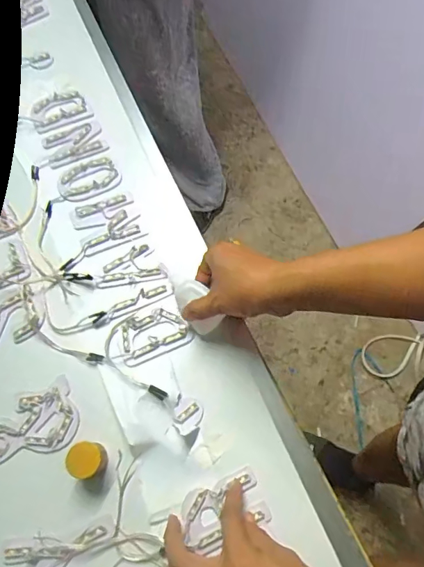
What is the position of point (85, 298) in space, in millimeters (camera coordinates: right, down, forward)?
(-149, 17, 534)

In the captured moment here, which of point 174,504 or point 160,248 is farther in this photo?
point 160,248

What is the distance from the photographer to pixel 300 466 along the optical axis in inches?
19.05

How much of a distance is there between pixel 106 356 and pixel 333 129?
1.722 metres

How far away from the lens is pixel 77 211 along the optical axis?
22.69 inches

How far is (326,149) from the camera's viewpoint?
2.022 meters

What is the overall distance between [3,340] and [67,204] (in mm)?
186

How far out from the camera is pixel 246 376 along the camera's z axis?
51.2 centimetres

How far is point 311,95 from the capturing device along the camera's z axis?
1.784 meters

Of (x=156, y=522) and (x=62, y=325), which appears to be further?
(x=62, y=325)

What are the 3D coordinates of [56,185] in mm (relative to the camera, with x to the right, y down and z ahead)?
(-203, -128, 590)

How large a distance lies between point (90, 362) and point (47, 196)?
0.229m

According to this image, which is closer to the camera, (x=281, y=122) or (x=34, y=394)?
(x=34, y=394)

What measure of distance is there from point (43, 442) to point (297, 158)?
1.879 metres

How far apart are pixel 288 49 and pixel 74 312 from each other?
4.894ft

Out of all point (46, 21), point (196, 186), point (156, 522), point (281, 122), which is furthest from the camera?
point (281, 122)

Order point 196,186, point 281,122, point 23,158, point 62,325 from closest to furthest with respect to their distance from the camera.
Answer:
point 62,325 → point 23,158 → point 196,186 → point 281,122

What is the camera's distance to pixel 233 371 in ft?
1.675

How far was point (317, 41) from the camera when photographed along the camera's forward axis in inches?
62.79

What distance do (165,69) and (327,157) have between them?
1.223 meters

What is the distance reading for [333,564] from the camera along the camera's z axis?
17.42 inches

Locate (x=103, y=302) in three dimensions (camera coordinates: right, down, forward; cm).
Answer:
(-12.8, 2.3, 52.9)

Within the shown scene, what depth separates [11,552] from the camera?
1.442ft
